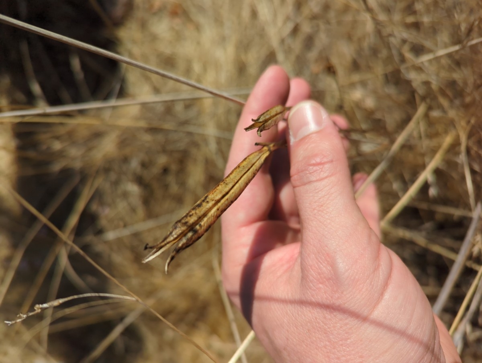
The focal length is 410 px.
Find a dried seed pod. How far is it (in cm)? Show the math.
Location: (211, 206)
Endpoints: (144, 262), (284, 142)
Apparent size = sqrt((284 - 144)^2 + (262 - 142)^2) = 184 px
True size: about 7.0 cm
Distance from the camera = focal length * true size / apparent size = 410 * 7.0 / 184 = 15.6 cm
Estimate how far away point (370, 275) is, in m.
0.186
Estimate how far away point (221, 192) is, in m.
0.157
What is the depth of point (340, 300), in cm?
18.8
